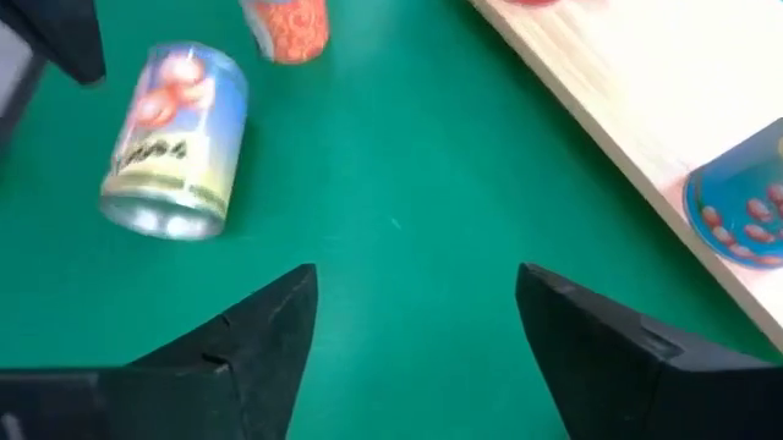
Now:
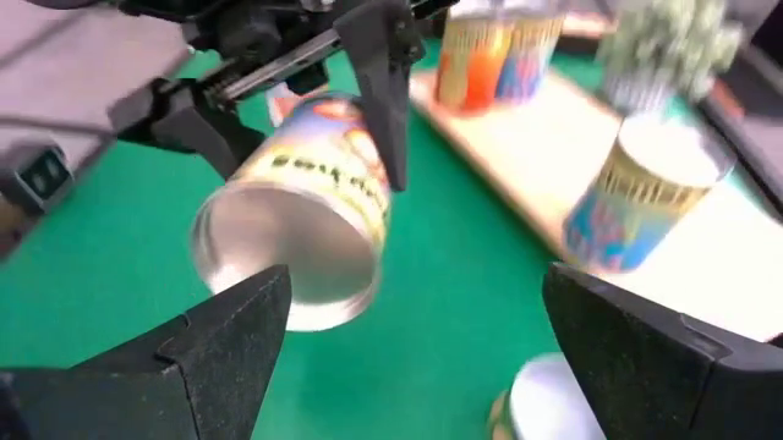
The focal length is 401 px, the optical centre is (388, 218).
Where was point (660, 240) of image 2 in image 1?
out of view
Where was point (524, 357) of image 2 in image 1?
hidden
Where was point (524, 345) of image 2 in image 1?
hidden
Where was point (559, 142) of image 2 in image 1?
[673, 39]
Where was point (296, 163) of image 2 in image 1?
moved
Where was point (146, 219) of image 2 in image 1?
hidden
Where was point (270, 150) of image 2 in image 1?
moved
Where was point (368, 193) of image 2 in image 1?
moved
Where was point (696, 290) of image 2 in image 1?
out of view
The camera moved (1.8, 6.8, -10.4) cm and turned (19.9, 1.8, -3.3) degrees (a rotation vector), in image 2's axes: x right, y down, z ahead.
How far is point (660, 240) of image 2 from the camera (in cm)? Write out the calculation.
In image 1: out of view, so can't triangulate
Depth ≈ 27.2 cm
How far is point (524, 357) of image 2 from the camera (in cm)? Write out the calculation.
In image 1: hidden, so can't triangulate
Depth ≈ 30.0 cm
